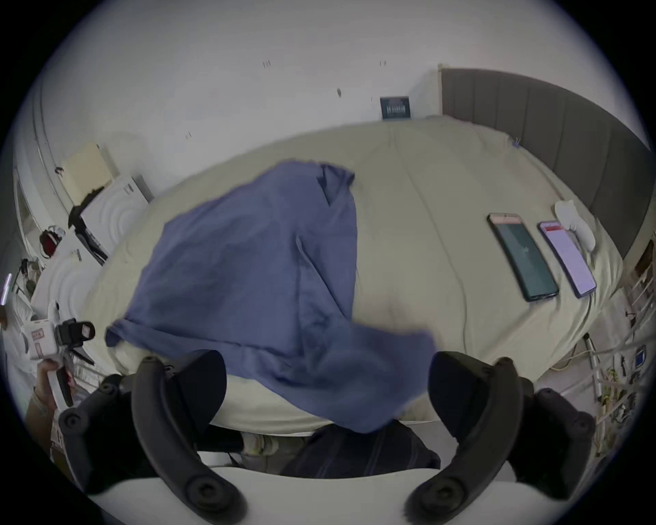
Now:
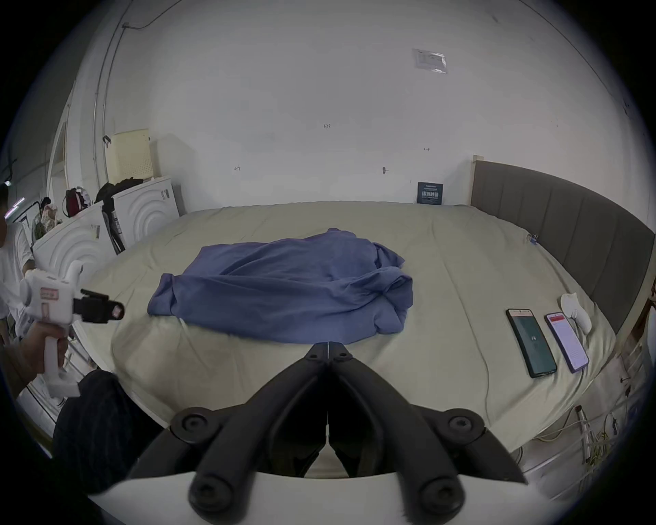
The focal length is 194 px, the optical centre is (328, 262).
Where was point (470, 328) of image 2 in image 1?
[440, 239]
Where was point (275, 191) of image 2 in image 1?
[230, 144]
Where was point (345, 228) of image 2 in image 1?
[298, 158]
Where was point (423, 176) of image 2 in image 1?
[384, 91]
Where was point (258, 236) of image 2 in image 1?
[213, 193]
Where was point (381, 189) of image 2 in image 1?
[340, 112]
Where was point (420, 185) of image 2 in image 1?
[383, 100]
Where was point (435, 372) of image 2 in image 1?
[392, 297]
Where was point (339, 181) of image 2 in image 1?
[293, 115]
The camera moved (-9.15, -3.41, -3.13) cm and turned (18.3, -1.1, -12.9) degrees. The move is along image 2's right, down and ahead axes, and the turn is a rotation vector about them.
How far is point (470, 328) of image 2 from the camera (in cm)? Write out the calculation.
Match in image 1: (440, 239)
Lens distortion: too large to triangulate
Depth by eye: about 27.0 cm
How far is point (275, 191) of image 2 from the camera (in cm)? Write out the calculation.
Match in image 1: (230, 144)
Lens distortion: too large to triangulate
Depth by eye: about 122.1 cm
